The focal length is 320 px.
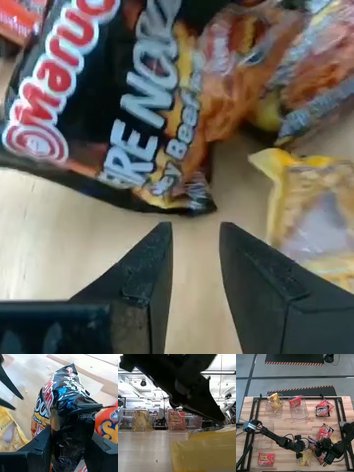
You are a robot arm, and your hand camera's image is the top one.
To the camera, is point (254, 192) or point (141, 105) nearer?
point (141, 105)

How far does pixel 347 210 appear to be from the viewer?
124mm

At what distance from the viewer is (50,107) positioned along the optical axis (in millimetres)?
105

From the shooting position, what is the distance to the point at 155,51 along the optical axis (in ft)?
0.36

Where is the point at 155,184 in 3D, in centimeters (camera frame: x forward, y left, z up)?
(13.0, 0.9, -0.3)

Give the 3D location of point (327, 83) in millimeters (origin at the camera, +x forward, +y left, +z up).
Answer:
(163, -76, 48)

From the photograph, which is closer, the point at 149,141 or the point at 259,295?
the point at 259,295

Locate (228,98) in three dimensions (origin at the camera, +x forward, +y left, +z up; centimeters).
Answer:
(12.9, -2.1, 3.1)

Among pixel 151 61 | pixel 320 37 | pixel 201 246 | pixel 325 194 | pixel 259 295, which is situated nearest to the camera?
pixel 259 295

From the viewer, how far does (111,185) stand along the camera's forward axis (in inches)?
5.05

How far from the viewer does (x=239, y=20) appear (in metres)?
0.12

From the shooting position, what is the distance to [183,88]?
118mm

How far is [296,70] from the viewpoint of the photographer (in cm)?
16.7

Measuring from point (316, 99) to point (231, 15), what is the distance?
0.07 metres

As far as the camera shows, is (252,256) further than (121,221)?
No

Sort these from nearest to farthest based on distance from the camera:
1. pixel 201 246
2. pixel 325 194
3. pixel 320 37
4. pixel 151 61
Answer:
pixel 151 61 < pixel 325 194 < pixel 201 246 < pixel 320 37

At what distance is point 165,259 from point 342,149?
0.471 feet

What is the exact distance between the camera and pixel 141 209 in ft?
0.51

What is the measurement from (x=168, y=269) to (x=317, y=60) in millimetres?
141

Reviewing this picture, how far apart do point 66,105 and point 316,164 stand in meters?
0.11

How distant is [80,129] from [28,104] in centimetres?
1.8

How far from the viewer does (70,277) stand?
14.4 cm

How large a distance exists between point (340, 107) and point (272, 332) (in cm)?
13.9
